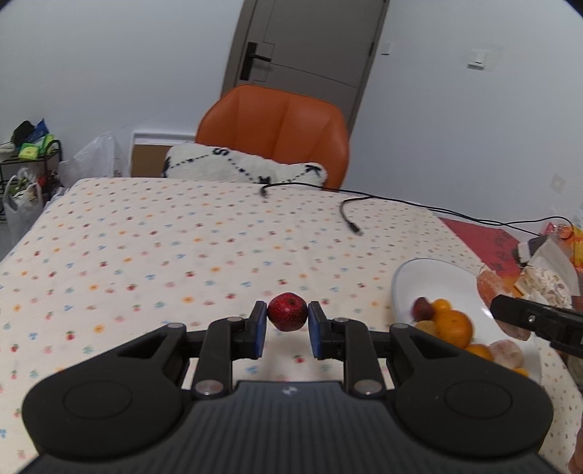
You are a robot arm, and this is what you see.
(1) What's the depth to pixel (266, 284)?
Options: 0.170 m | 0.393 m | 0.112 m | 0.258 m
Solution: 0.258 m
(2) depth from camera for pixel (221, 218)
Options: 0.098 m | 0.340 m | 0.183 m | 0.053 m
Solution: 0.340 m
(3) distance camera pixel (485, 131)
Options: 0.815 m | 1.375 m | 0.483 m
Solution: 0.815 m
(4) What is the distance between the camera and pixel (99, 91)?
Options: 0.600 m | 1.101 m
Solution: 1.101 m
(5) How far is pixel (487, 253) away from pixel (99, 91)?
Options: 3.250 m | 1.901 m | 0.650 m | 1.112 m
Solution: 1.901 m
